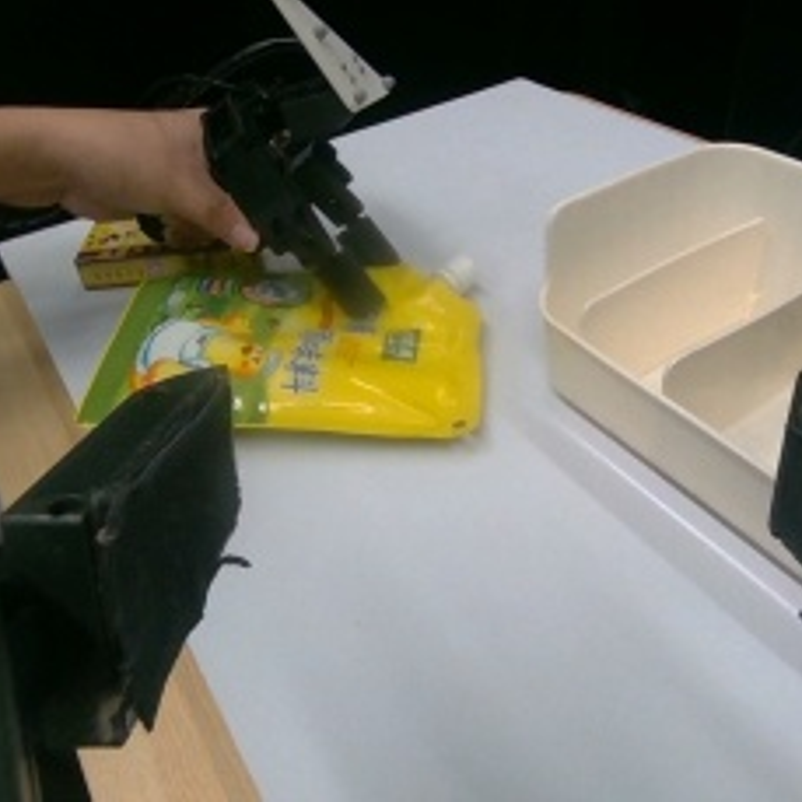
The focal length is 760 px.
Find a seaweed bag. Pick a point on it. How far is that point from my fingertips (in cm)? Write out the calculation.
Where the fingertips would meet: pixel (489, 425), depth ~ 11.2 cm
Seaweed bag: pixel (334, 372), depth ~ 38.4 cm
Ahead = object depth - fingertip depth = 38.4 - 11.2 = 27.2 cm
Right of the fingertips ~ -5.6 cm
Down from the fingertips ~ -1.0 cm
Total distance = sqrt(ahead**2 + right**2 + down**2) = sqrt(27.2**2 + (-5.6)**2 + (-1.0)**2) = 27.8 cm
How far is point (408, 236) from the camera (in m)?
0.524
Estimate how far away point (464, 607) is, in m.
0.297
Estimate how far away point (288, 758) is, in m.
0.257
